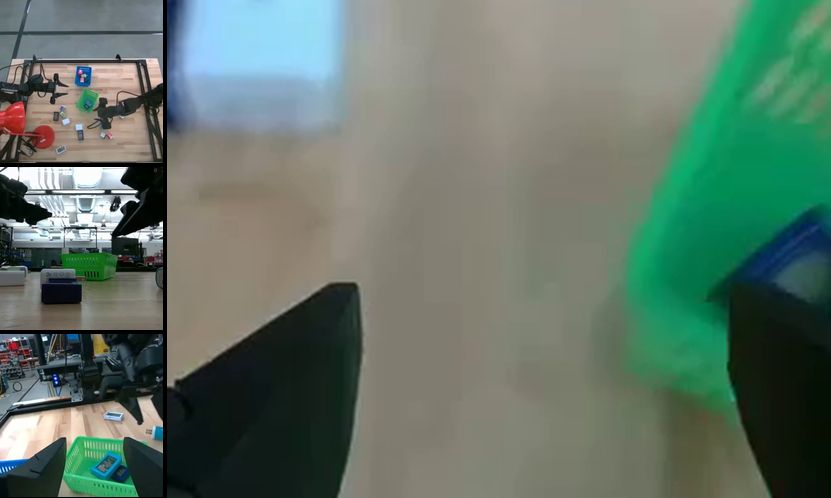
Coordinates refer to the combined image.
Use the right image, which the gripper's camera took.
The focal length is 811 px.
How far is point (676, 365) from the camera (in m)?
0.180
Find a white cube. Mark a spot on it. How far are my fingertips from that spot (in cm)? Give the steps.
Where the fingertips would meet: at (563, 323), depth ≈ 10.9 cm
White cube: at (265, 31), depth ≈ 20.3 cm
Ahead = object depth - fingertip depth = 20.3 - 10.9 = 9.4 cm
Right of the fingertips ≈ -6.6 cm
Down from the fingertips ≈ -5.7 cm
Straight-line distance = sqrt(ahead^2 + right^2 + down^2) = sqrt(9.4^2 + (-6.6)^2 + (-5.7)^2) = 12.8 cm
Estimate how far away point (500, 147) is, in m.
0.227
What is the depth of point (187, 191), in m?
0.209
